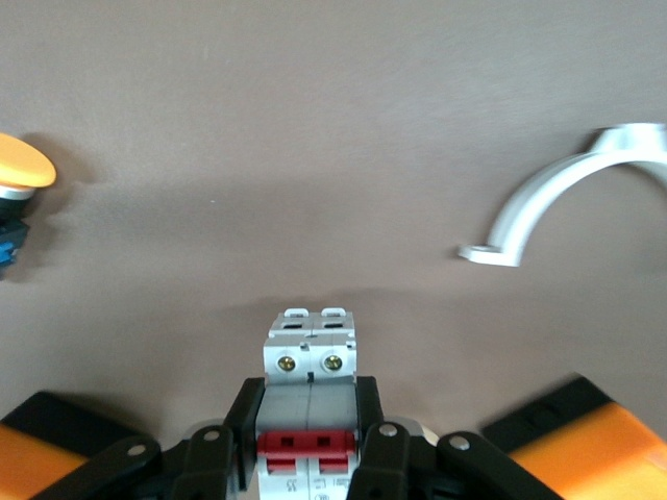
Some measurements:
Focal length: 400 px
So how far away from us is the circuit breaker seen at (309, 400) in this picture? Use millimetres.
~141 mm
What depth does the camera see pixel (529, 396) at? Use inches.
~9 in
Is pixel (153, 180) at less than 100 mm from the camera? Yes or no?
No
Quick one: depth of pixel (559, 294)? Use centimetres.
~23 cm
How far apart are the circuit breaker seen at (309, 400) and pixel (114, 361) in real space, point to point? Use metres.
~0.15 m
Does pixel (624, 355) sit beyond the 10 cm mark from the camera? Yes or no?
Yes
